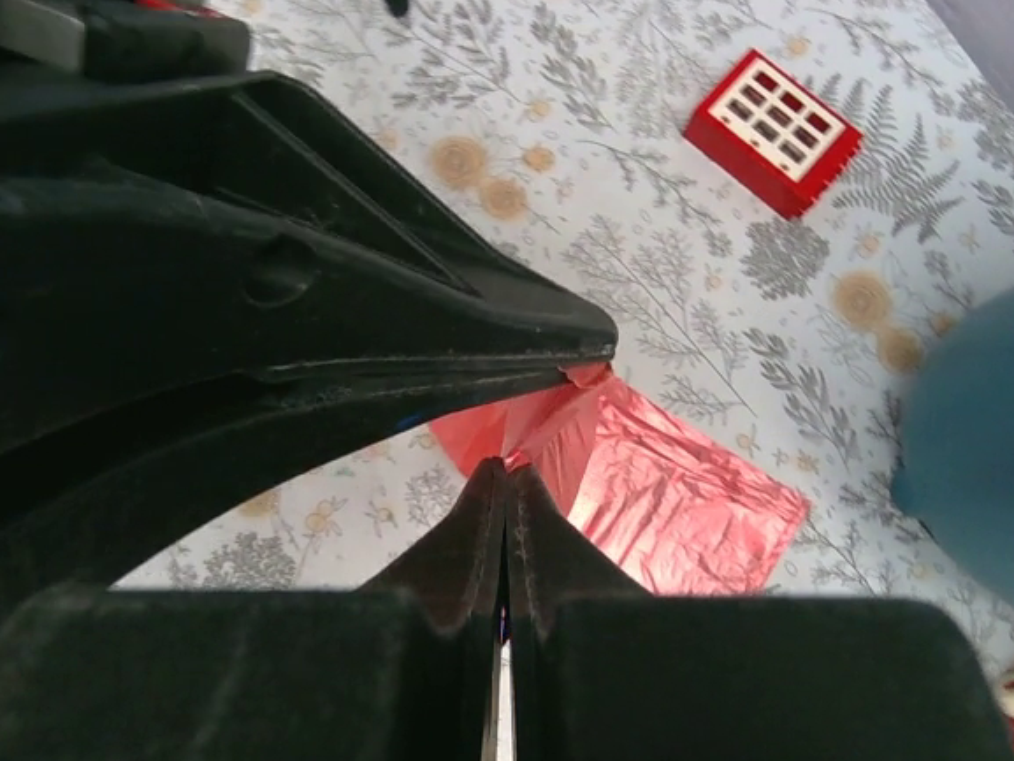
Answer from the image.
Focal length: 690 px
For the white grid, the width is 0.074 m.
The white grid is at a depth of 0.449 m.
